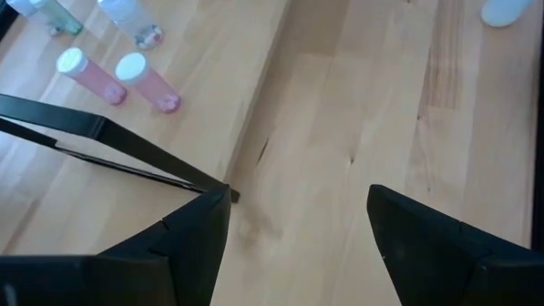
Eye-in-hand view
Tell me the distance from the viewpoint to the point at (249, 197). In cm, please. Answer in JSON. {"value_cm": 28.8}
Tell me the distance from the viewpoint to the point at (7, 56). In cm, please. Answer in JSON. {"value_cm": 44.6}
Tell me the distance from the viewpoint to the point at (433, 199). In cm, please. Answer in JSON. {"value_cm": 25.2}
Tell me the distance from the viewpoint to the point at (529, 241). In cm, please. Answer in JSON. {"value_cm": 23.0}
